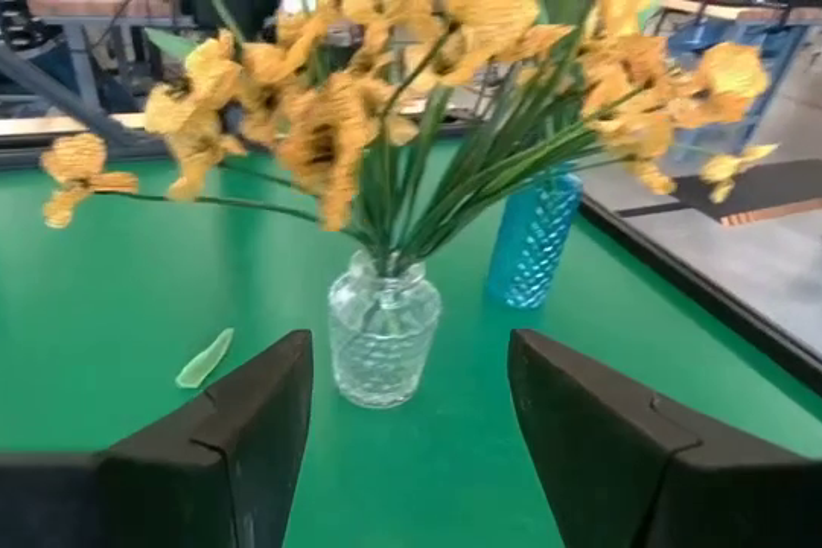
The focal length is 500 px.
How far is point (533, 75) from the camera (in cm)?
19.8
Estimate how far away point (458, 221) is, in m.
0.246
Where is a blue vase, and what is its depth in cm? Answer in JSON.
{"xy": [541, 207], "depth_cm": 38.4}
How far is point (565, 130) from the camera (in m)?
0.197
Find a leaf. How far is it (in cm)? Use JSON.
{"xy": [203, 364], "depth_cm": 36.9}
